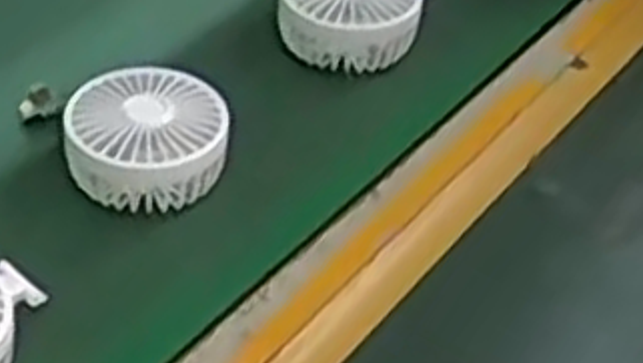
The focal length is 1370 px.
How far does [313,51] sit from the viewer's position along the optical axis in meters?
0.86

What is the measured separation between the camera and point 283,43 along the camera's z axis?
0.89 meters

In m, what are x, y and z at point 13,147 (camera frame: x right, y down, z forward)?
(-0.181, -0.020, 0.794)

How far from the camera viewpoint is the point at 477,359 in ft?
2.15

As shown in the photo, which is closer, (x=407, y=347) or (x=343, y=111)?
(x=407, y=347)

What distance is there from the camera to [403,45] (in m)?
0.86

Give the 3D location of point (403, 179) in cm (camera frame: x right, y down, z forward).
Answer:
(4.6, -0.1, 77.2)

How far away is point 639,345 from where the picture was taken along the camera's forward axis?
0.68m

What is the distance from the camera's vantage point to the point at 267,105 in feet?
3.08

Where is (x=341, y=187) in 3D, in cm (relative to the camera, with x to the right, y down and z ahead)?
(1.4, 0.4, 99.1)

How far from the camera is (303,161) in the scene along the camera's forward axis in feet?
3.21

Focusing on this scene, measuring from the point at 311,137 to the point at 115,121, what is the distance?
25.6 cm

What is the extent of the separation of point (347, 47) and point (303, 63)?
0.05 metres

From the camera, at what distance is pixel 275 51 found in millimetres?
911

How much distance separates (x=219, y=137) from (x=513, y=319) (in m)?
0.19

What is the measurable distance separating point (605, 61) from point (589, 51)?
0.01 metres

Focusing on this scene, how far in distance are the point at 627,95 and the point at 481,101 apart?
0.13 meters

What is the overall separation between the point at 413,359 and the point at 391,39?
0.827ft

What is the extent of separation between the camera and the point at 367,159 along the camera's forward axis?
98.9 centimetres
